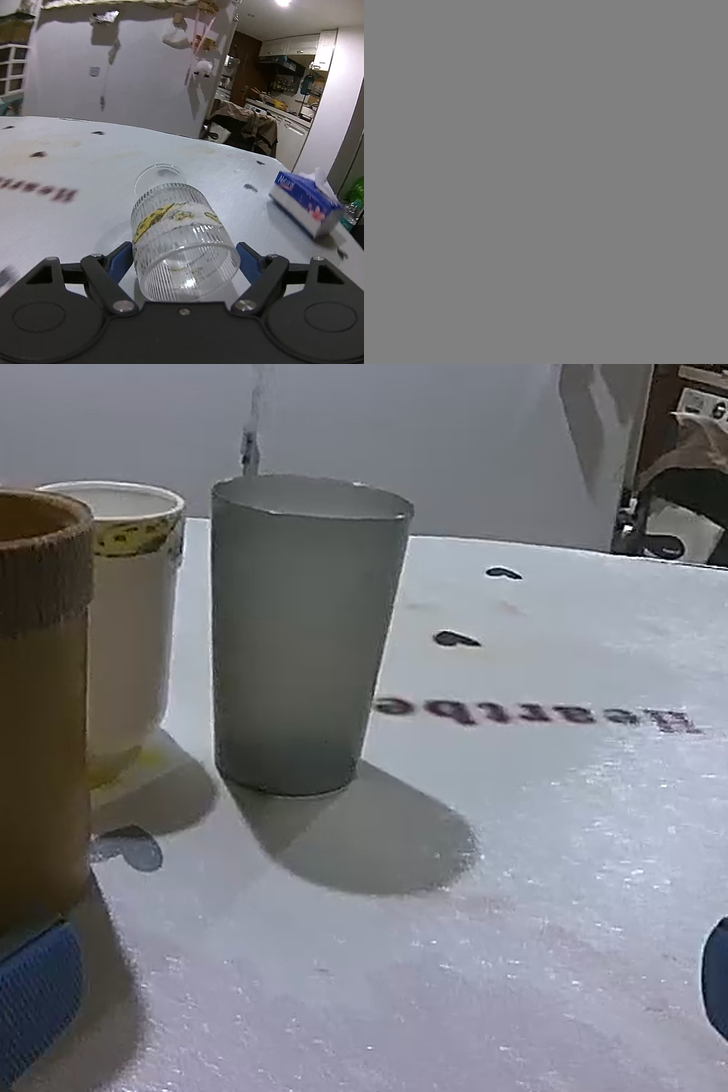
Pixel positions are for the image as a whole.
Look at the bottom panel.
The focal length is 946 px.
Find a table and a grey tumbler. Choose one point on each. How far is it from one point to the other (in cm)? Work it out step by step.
Table: at (521, 921), depth ~ 30.9 cm
Grey tumbler: at (307, 631), depth ~ 33.9 cm
Offset across the image ~ 12.3 cm
Depth offset = 33.9 - 30.9 = 3.0 cm
Straight-line distance = sqrt(offset across the image**2 + depth offset**2) = sqrt(12.3**2 + 3.0**2) = 12.7 cm
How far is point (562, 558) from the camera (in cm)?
77.8
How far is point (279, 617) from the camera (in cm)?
33.5
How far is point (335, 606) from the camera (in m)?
0.337
